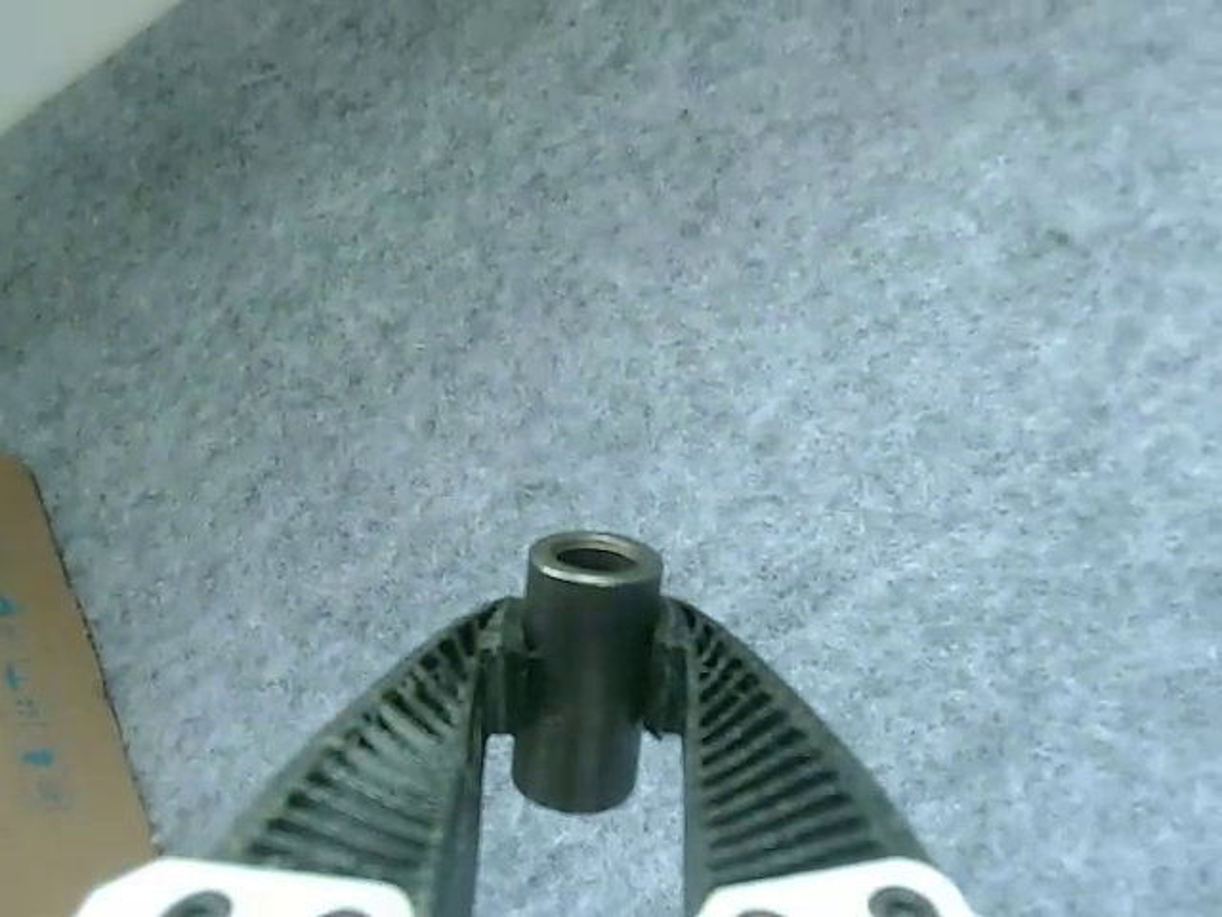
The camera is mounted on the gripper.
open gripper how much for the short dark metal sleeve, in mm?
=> 16 mm
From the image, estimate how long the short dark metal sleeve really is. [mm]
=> 39 mm
